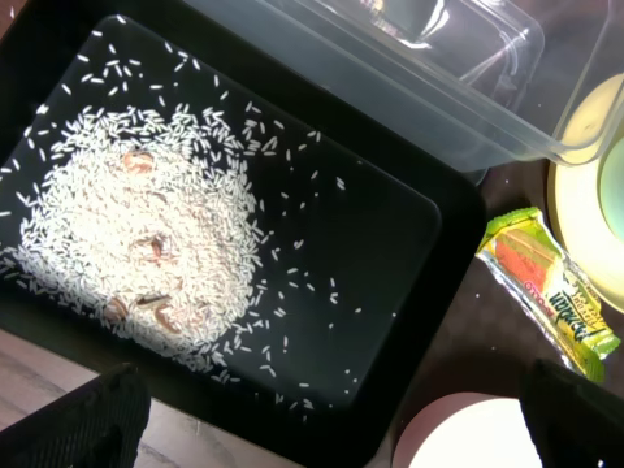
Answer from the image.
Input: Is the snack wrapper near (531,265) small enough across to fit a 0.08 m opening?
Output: Yes
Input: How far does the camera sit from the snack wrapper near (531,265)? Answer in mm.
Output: 295 mm from the camera.
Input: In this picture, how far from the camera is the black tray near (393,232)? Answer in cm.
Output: The depth is 28.1 cm.
